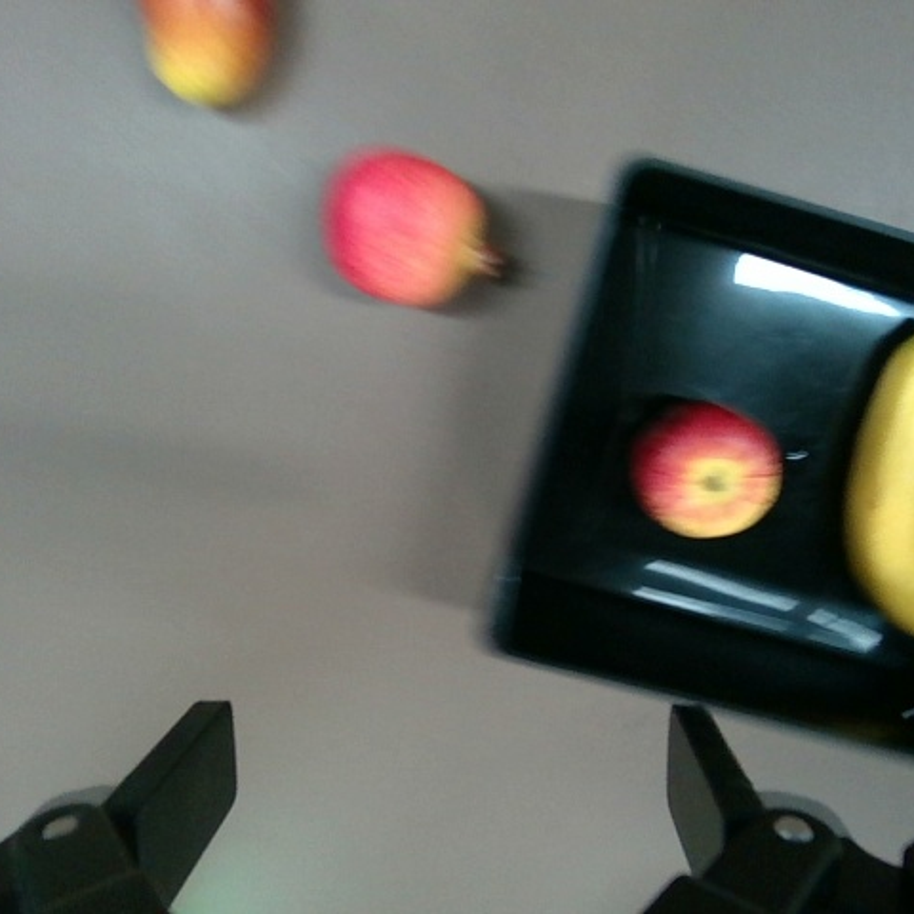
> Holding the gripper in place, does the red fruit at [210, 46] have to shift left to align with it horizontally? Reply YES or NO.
NO
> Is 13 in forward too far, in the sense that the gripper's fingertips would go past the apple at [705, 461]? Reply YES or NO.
YES
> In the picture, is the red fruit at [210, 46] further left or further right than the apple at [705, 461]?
left
